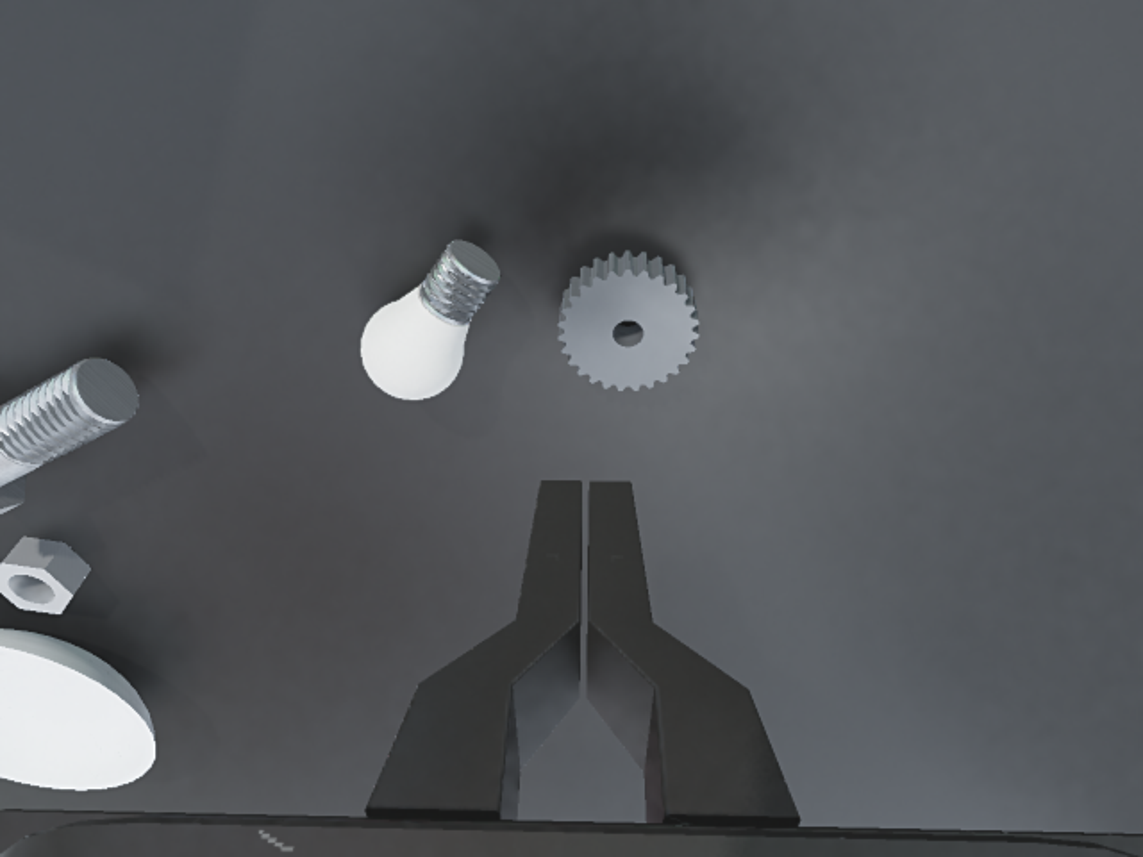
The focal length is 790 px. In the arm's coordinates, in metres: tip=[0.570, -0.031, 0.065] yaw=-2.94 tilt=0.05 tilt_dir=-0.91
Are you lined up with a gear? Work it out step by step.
Gear: pixel (638, 300)
Going straight down, the gripper lands at: (592, 363)
Offset right in the image: about 0.009 m
Offset up in the image: about 0.021 m
Image right, in the arm's axes = (cos(yaw), sin(yaw)) = (cos(-2.94), sin(-2.94)) = (-0.980, -0.200)
Image up, in the arm's axes = (-sin(yaw), cos(yaw)) = (0.200, -0.980)
Move = offset right * image right + offset up * image up = 0.009 * (-0.980, -0.200) + 0.021 * (0.200, -0.980) = (-0.005, -0.022) m
Goal = tip + move = (0.570, -0.031) + (-0.005, -0.022) = (0.565, -0.053) m
Length of the move = sqrt((-0.005)^2 + (-0.022)^2) = 0.023 m
Lined up (within 0.02 m)? 0.023 >= 0.02, so no
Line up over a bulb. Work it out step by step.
Bulb: pixel (429, 325)
Going straight down, the gripper lands at: (592, 363)
Offset right in the image: about -0.031 m
Offset up in the image: about 0.020 m
Image right, in the arm's axes = (cos(yaw), sin(yaw)) = (cos(-2.94), sin(-2.94)) = (-0.980, -0.200)
Image up, in the arm's axes = (-sin(yaw), cos(yaw)) = (0.200, -0.980)
Move = offset right * image right + offset up * image up = -0.031 * (-0.980, -0.200) + 0.020 * (0.200, -0.980) = (0.034, -0.013) m
Goal = tip + move = (0.570, -0.031) + (0.034, -0.013) = (0.604, -0.044) m
Length of the move = sqrt(0.034^2 + (-0.013)^2) = 0.036 m
Lined up before moving (within 0.02 m)? 0.036 >= 0.02, so no
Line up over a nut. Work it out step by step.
Nut: pixel (47, 566)
Going straight down, the gripper lands at: (592, 363)
Offset right in the image: about -0.146 m
Offset up in the image: about -0.063 m
Image right, in the arm's axes = (cos(yaw), sin(yaw)) = (cos(-2.94), sin(-2.94)) = (-0.980, -0.200)
Image up, in the arm's axes = (-sin(yaw), cos(yaw)) = (0.200, -0.980)
Move = offset right * image right + offset up * image up = -0.146 * (-0.980, -0.200) + (-0.063) * (0.200, -0.980) = (0.130, 0.091) m
Goal = tip + move = (0.570, -0.031) + (0.130, 0.091) = (0.700, 0.060) m
Length of the move = sqrt(0.130^2 + 0.091^2) = 0.159 m
Lined up before moving (within 0.02 m)? 0.159 >= 0.02, so no
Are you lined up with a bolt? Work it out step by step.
Bolt: pixel (59, 420)
Going straight down, the gripper lands at: (592, 363)
Offset right in the image: about -0.112 m
Offset up in the image: about -0.005 m
Image right, in the arm's axes = (cos(yaw), sin(yaw)) = (cos(-2.94), sin(-2.94)) = (-0.980, -0.200)
Image up, in the arm's axes = (-sin(yaw), cos(yaw)) = (0.200, -0.980)
Move = offset right * image right + offset up * image up = -0.112 * (-0.980, -0.200) + (-0.005) * (0.200, -0.980) = (0.109, 0.027) m
Goal = tip + move = (0.570, -0.031) + (0.109, 0.027) = (0.679, -0.004) m
Length of the move = sqrt(0.109^2 + 0.027^2) = 0.112 m
Lined up (within 0.02 m)? 0.112 >= 0.02, so no
